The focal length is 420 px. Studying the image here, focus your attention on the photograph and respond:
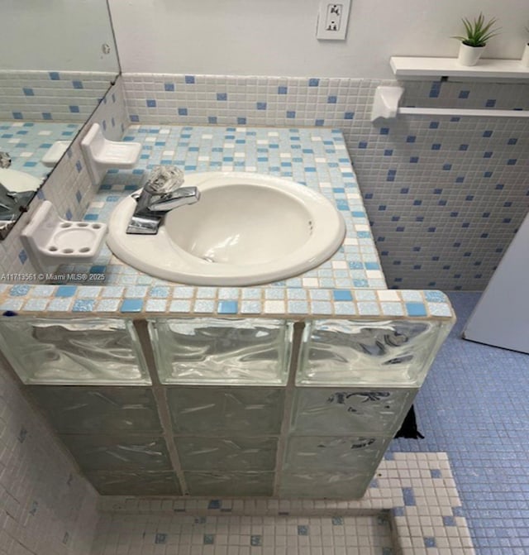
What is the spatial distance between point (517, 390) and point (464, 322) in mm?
351

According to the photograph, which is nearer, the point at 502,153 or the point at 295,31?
the point at 295,31

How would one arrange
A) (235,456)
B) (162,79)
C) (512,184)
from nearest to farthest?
(235,456) < (162,79) < (512,184)

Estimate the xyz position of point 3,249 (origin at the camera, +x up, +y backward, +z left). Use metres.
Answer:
(0.05, -0.70, 0.43)

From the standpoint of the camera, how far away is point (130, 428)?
93 centimetres

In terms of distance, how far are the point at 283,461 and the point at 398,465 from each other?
0.49 metres

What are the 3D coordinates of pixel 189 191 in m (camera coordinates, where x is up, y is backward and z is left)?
(0.18, -0.87, 0.15)

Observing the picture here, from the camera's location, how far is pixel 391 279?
6.35 feet

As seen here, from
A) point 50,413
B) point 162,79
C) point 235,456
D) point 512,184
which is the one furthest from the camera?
point 512,184

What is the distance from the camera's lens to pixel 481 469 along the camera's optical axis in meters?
1.40

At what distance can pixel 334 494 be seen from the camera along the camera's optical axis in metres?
1.24

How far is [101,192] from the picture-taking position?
3.47ft

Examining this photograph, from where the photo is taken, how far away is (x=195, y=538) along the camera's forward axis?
4.10 ft

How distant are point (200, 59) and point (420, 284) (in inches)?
52.4

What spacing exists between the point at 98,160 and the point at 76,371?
524 mm

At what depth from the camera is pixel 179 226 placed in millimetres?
992

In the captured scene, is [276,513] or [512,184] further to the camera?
[512,184]

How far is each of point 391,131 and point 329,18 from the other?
0.42m

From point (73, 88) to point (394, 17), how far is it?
871 mm

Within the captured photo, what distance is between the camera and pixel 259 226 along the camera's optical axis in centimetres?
108

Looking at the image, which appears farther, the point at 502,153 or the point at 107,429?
the point at 502,153

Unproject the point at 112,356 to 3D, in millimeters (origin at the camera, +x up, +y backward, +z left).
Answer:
(-139, -747, 269)

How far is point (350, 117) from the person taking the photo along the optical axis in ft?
4.40
